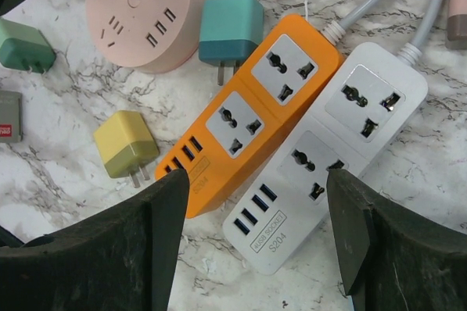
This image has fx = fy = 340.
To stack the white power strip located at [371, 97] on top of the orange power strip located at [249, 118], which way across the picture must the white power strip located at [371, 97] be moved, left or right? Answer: Left
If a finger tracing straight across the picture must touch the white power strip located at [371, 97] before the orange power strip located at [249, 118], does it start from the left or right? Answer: Right
